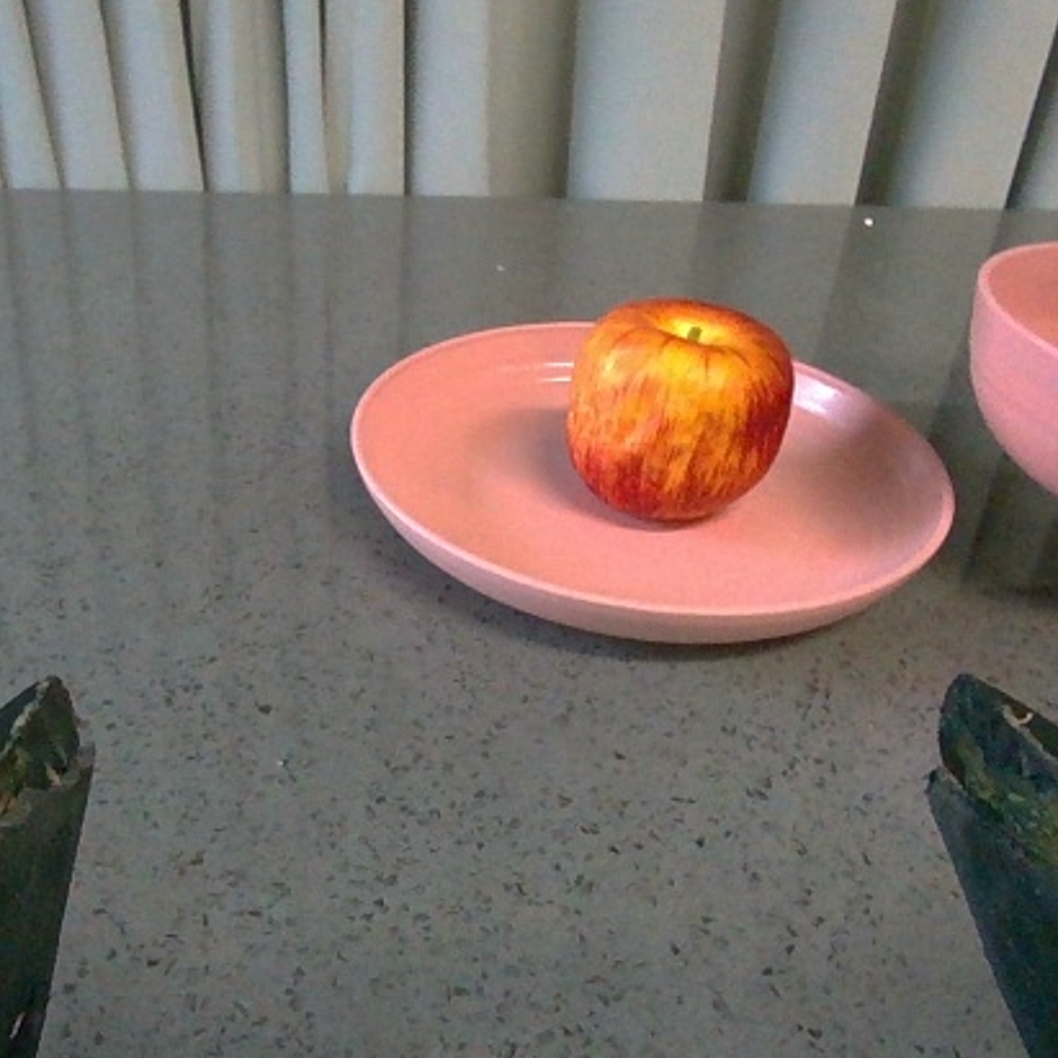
depth from camera for the plate at (459, 428)
Use millimetres. A rough figure will do.
Around 384mm.
What's the apple at (683, 382)'s width? Use millimetres. A rough figure will do.
65mm
distance from camera to the apple at (683, 382)? Use millimetres. A rough figure will do.
Roughly 299mm.
